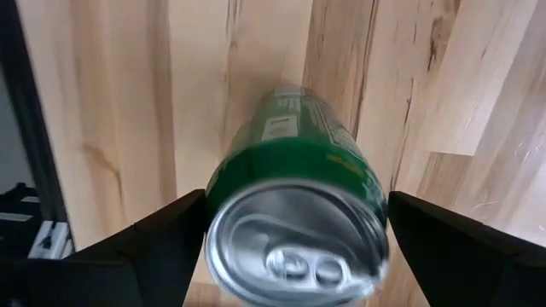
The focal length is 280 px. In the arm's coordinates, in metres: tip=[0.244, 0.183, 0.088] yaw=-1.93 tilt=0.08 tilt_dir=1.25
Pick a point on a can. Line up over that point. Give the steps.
Can: pixel (296, 246)
Spot straight below the gripper: (305, 200)
Error right in the picture ≈ -0.004 m
Error up in the picture ≈ 0.001 m
Picture right, in the arm's axes = (cos(yaw), sin(yaw)) = (cos(-1.93), sin(-1.93)) = (-0.352, -0.936)
Picture up, in the arm's axes = (-sin(yaw), cos(yaw)) = (0.936, -0.352)
Move = error right × picture right + error up × picture up = -0.004 × (-0.352, -0.936) + 0.001 × (0.936, -0.352) = (0.002, 0.003) m
New position = tip + move = (0.244, 0.183) + (0.002, 0.003) = (0.246, 0.186) m
Distance to move = √(0.002² + 0.003²) = 0.004 m
Lined up before the move (within 0.02 m)? 0.004 < 0.02, so yes
